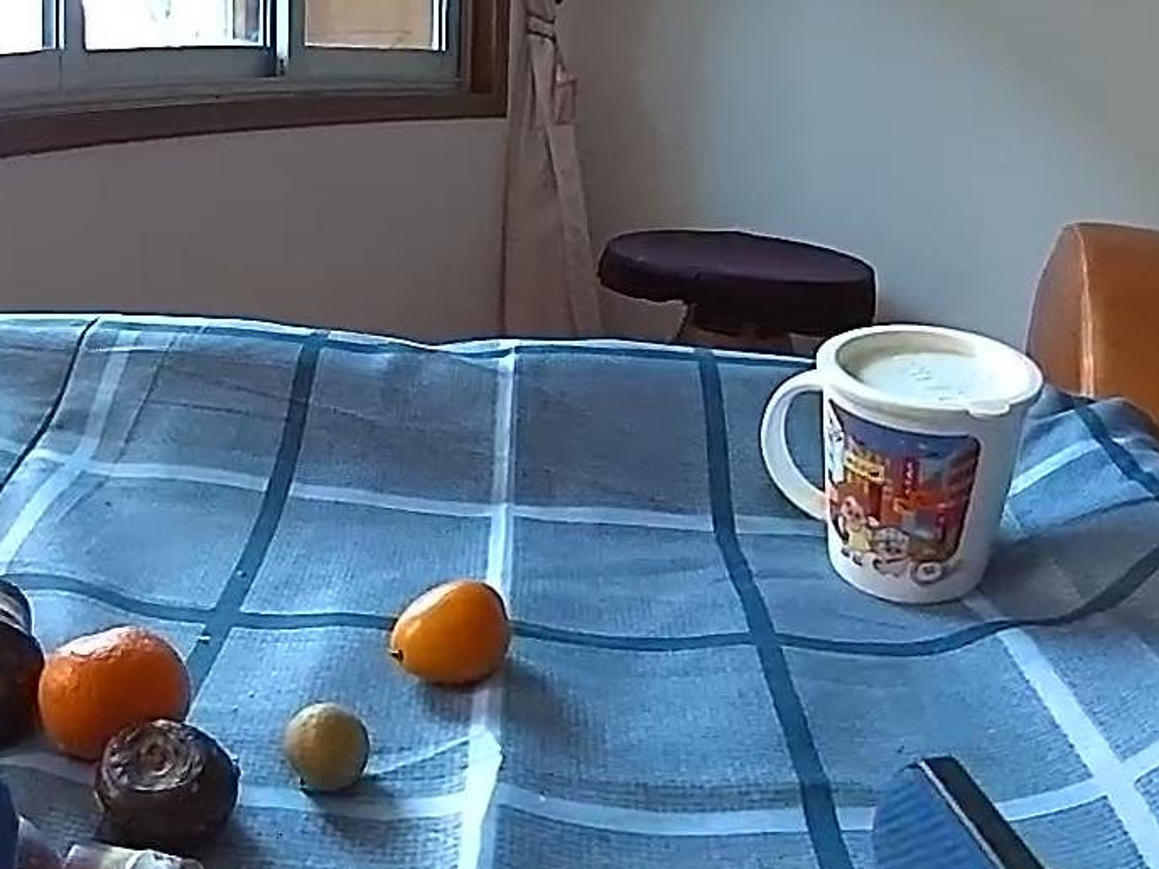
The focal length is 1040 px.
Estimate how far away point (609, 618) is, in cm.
39.5
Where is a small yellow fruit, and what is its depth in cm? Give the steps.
Location: (454, 628)
Opposite edges: (392, 632), (510, 632)
Apparent span = 510 - 392 = 118 px
Real span ≈ 4.0 cm
Distance from the camera = focal length × real span / apparent span = 1040 × 4.0 / 118 = 35.3 cm
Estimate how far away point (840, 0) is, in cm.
219.1
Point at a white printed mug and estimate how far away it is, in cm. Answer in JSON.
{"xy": [923, 407], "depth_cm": 36.5}
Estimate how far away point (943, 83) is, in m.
2.118
